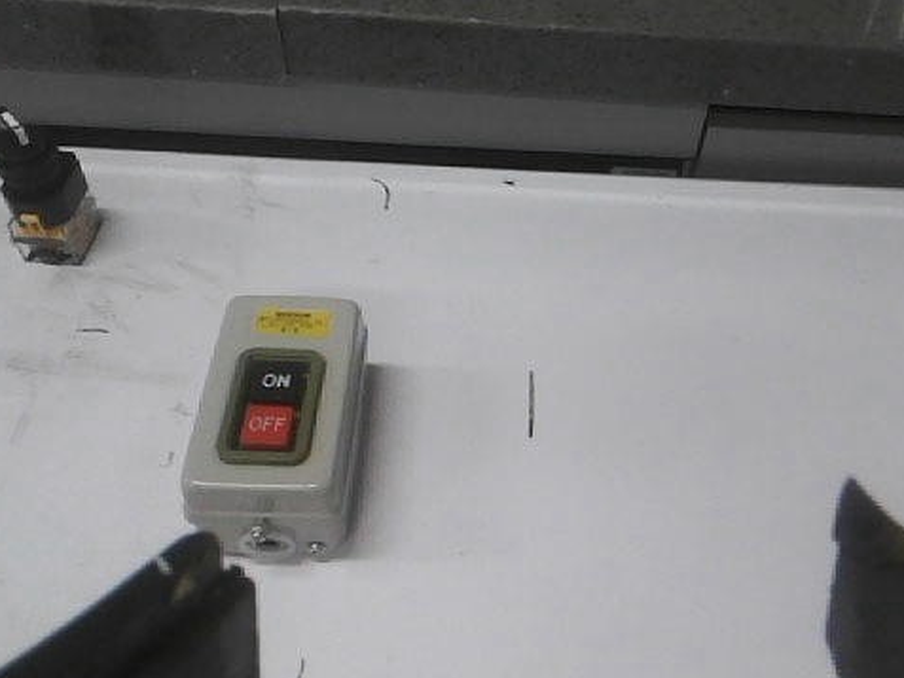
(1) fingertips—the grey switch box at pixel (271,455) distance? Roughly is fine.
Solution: approx 24 cm
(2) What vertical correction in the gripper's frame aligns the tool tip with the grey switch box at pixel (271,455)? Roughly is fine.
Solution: 9 cm down
